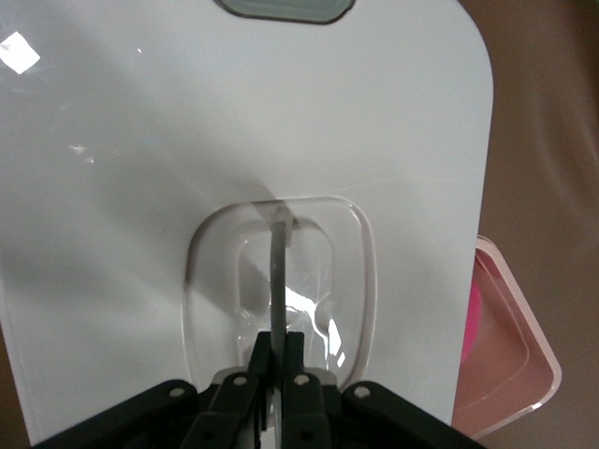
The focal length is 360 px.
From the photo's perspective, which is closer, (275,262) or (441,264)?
(275,262)

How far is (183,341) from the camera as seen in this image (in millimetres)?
174

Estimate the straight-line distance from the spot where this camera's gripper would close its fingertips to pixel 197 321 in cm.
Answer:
4.5

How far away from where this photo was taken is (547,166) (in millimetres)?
526

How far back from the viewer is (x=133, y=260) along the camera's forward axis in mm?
159

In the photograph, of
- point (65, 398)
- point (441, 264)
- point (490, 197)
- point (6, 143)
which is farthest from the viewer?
point (490, 197)

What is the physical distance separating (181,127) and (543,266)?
638 millimetres

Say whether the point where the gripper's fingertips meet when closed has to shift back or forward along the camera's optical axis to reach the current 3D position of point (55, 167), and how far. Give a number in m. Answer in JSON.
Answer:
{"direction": "back", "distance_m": 0.022}

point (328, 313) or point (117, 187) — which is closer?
point (117, 187)

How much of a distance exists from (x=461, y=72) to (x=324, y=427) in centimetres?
17.4

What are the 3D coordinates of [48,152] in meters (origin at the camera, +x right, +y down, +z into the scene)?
(-0.099, -0.030, 0.140)

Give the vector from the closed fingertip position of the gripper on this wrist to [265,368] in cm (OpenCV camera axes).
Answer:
(-0.3, -1.2, -3.3)

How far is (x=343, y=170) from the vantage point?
0.183 metres

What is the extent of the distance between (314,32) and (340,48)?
0.047 feet

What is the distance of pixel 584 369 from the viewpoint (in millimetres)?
700

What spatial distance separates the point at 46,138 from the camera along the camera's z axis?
138 millimetres

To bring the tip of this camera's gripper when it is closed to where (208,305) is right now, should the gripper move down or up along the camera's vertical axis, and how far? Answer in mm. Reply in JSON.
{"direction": "up", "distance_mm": 25}

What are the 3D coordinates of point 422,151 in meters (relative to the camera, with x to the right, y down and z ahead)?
(0.064, -0.041, 0.193)

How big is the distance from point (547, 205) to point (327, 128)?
52.6 cm

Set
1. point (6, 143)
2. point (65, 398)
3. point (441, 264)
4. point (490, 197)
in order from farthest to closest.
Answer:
1. point (490, 197)
2. point (441, 264)
3. point (65, 398)
4. point (6, 143)

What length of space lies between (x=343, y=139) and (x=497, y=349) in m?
0.458

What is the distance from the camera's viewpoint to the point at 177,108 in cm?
15.2

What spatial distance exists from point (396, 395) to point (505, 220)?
53.5 cm

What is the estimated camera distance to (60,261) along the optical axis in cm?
15.0

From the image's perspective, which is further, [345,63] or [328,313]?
[328,313]

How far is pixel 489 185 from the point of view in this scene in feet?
1.749

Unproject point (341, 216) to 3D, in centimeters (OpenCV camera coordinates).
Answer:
(2.0, -0.6, 19.0)
